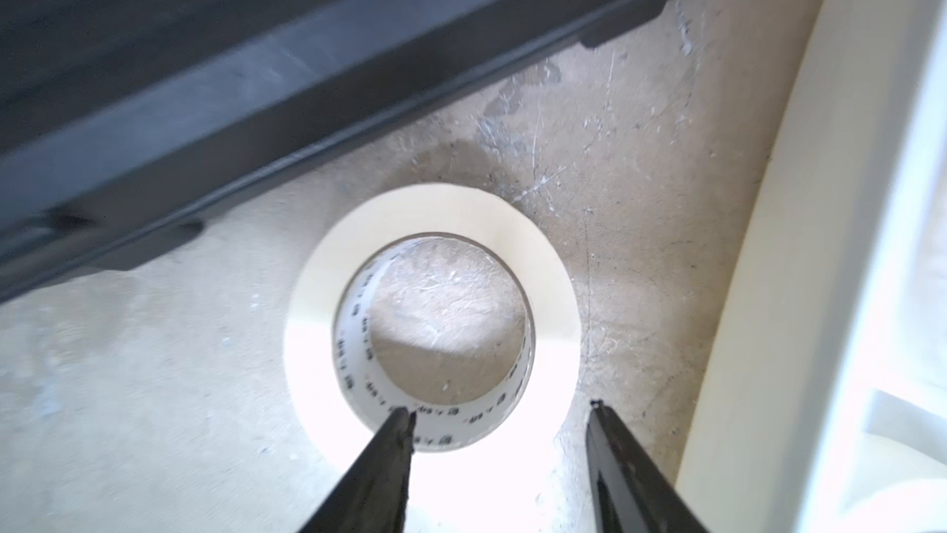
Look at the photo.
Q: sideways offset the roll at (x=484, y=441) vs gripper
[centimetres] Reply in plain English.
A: 0.9cm to the left, more or less.
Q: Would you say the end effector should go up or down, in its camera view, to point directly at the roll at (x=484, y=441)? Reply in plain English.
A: Down.
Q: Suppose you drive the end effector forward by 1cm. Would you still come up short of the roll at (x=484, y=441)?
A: Yes
